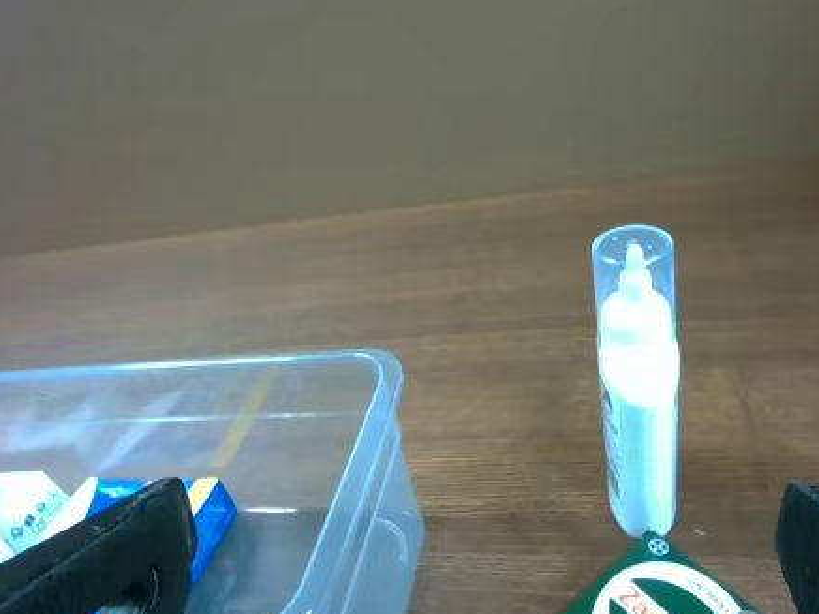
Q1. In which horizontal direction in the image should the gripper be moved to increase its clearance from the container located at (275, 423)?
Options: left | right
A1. right

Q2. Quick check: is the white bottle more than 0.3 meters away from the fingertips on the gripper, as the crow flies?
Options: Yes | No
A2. No

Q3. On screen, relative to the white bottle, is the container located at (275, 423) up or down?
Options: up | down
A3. down

